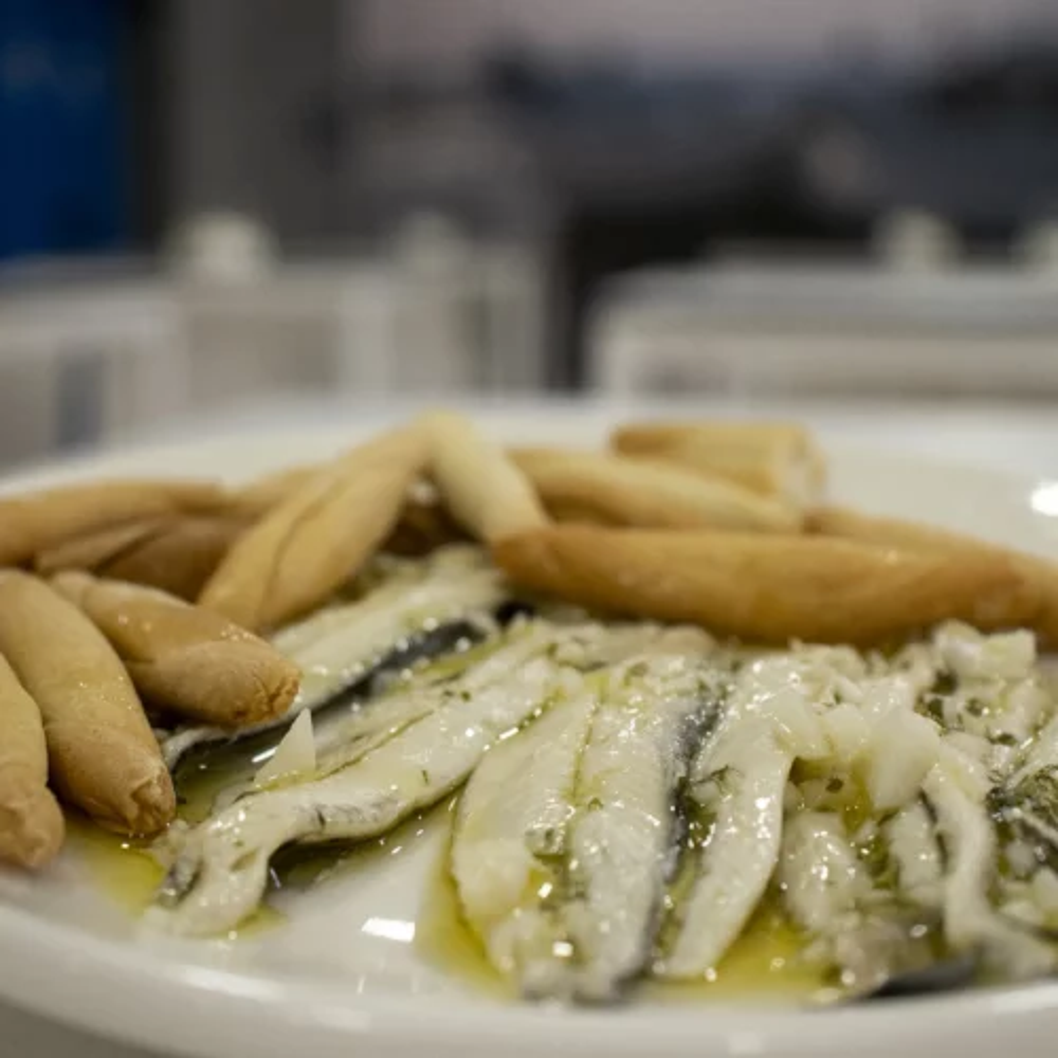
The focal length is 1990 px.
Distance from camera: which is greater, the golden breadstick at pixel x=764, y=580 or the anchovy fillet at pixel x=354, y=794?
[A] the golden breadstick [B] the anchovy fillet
A
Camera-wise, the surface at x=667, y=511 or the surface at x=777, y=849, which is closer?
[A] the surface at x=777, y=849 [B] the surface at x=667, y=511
A
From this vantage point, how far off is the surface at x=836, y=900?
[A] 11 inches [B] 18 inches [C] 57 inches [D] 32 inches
A
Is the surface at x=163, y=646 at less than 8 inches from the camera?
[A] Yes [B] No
B
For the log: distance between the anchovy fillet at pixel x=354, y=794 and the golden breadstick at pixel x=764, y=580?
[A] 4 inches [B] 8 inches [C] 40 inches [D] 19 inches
A
